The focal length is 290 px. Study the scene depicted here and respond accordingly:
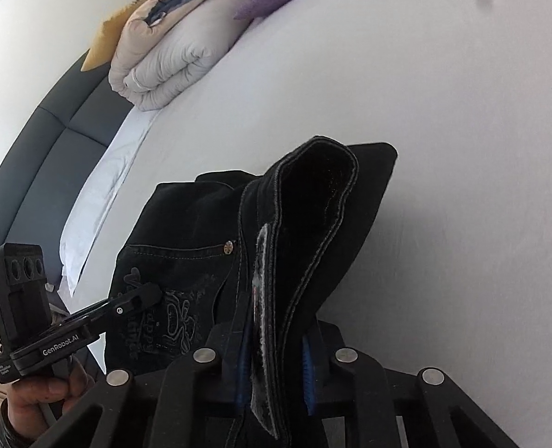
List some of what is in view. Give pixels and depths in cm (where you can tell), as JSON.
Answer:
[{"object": "embroidered back pocket", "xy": [175, 294]}, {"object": "yellow cushion", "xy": [108, 39], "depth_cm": 102.9}, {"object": "dark headboard", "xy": [45, 159], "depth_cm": 142.2}]

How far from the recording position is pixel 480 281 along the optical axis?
0.13 meters

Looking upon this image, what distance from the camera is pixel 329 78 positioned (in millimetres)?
334

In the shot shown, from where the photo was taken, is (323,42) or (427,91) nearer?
(427,91)

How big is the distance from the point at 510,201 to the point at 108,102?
2.34m

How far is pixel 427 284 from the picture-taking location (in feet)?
0.51

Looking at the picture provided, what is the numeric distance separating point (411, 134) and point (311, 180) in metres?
0.14

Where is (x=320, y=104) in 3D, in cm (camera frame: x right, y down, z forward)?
(5.3, -14.3, 31.7)

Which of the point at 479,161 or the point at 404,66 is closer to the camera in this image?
the point at 479,161

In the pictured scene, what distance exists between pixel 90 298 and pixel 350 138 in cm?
82.9

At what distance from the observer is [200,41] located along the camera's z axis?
39.42 inches

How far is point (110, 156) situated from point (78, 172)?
1.203 ft

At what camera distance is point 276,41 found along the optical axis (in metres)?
0.59

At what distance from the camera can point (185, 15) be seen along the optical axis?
3.349ft

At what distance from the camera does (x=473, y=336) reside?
12.0 cm

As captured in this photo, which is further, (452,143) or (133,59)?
(133,59)

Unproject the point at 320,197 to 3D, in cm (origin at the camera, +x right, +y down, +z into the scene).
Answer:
(1.9, -1.1, 12.1)

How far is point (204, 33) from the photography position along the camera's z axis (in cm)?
100.7
